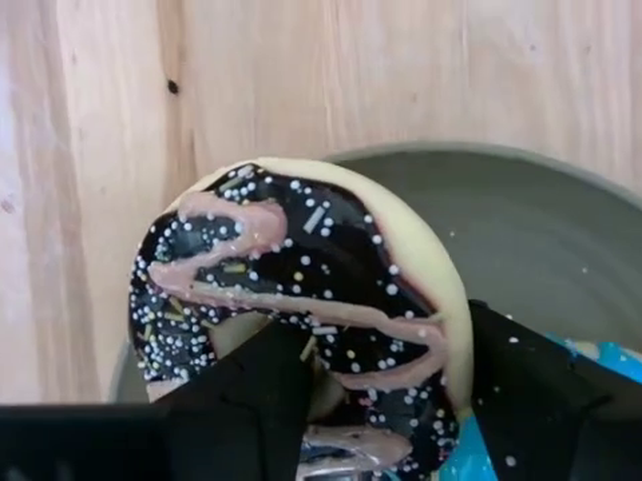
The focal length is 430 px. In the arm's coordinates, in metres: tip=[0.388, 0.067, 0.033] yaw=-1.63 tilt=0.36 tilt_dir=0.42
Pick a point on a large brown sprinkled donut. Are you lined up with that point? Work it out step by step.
Large brown sprinkled donut: pixel (286, 241)
Where the gripper would land: (386, 316)
Error right in the picture ≈ -0.016 m
Error up in the picture ≈ 0.020 m
Picture right, in the arm's axes = (cos(yaw), sin(yaw)) = (cos(-1.63), sin(-1.63)) = (-0.059, -0.998)
Picture up, in the arm's axes = (-sin(yaw), cos(yaw)) = (0.998, -0.059)
Move = error right * picture right + error up * picture up = -0.016 * (-0.059, -0.998) + 0.020 * (0.998, -0.059) = (0.021, 0.015) m
Goal = tip + move = (0.388, 0.067) + (0.021, 0.015) = (0.409, 0.082) m
Length of the move = sqrt(0.021^2 + 0.015^2) = 0.026 m
Lined up (within 0.02 m)? 0.026 >= 0.02, so no
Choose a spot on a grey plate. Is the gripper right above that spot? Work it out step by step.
Grey plate: pixel (575, 259)
Where the gripper would land: (386, 316)
Error right in the picture ≈ 0.054 m
Error up in the picture ≈ 0.013 m
Picture right, in the arm's axes = (cos(yaw), sin(yaw)) = (cos(-1.63), sin(-1.63)) = (-0.059, -0.998)
Picture up, in the arm's axes = (-sin(yaw), cos(yaw)) = (0.998, -0.059)
Move = error right * picture right + error up * picture up = 0.054 * (-0.059, -0.998) + 0.013 * (0.998, -0.059) = (0.010, -0.055) m
Goal = tip + move = (0.388, 0.067) + (0.010, -0.055) = (0.398, 0.012) m
Length of the move = sqrt(0.010^2 + (-0.055)^2) = 0.056 m
Lined up (within 0.02 m)? 0.056 >= 0.02, so no
